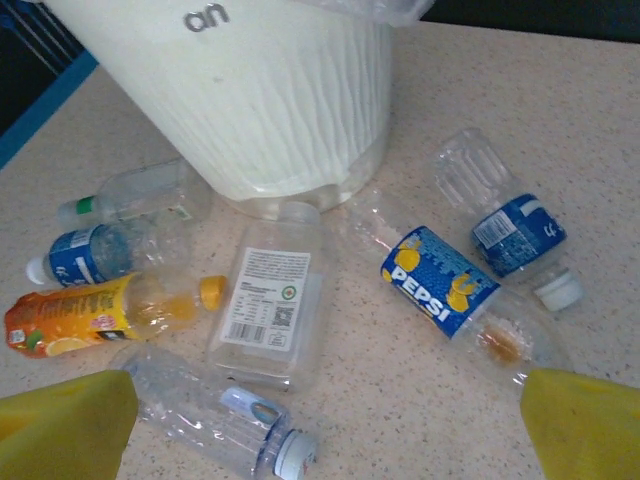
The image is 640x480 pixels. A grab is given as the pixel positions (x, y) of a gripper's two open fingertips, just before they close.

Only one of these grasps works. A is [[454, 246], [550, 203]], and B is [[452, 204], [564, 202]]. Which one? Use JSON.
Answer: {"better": "A", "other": "slips"}

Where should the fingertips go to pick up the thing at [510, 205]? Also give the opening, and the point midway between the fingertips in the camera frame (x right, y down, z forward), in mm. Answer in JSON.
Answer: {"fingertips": [[448, 232], [530, 183]], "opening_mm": 84, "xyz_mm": [143, -31, 331]}

